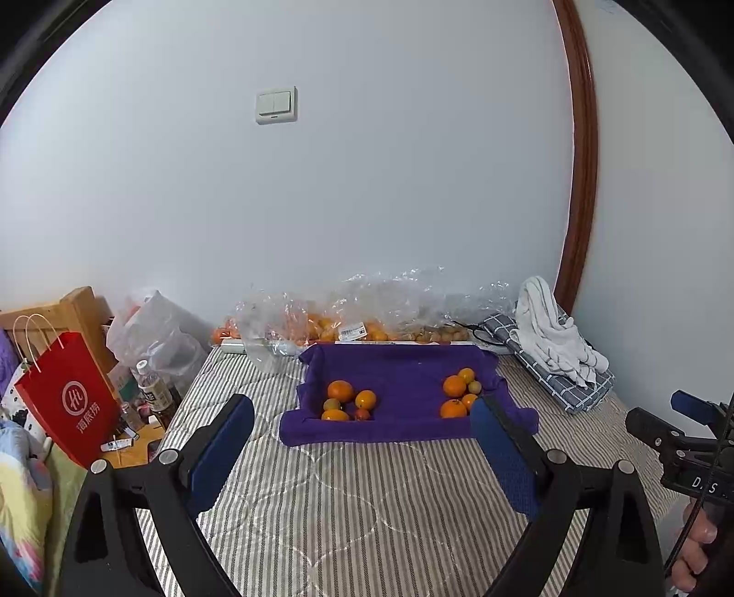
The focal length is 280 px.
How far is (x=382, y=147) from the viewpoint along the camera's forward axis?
52.7 cm

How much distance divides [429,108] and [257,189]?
422 millimetres

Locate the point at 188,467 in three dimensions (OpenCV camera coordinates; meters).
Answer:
(-0.051, 0.044, 0.062)

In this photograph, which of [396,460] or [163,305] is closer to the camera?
[396,460]

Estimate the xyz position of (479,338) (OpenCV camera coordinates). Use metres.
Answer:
(0.262, 0.047, 0.605)

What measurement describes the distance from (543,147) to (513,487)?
80.3 cm

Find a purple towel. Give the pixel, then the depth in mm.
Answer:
(403, 381), 502 mm

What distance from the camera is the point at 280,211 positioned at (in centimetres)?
57.2

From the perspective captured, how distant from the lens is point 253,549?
21.6 cm

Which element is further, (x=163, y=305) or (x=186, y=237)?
(x=186, y=237)

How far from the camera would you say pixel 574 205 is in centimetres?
59.2

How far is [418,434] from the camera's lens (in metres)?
0.377

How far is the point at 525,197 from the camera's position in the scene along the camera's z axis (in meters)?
0.597

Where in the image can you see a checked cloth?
[566, 391]

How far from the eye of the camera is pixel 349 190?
567mm

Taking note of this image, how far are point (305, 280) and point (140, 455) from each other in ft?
1.986

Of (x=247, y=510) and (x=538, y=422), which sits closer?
(x=247, y=510)

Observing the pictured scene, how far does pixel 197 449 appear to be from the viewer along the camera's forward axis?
70mm

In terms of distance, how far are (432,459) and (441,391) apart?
5.77 inches

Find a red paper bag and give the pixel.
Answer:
(68,395)
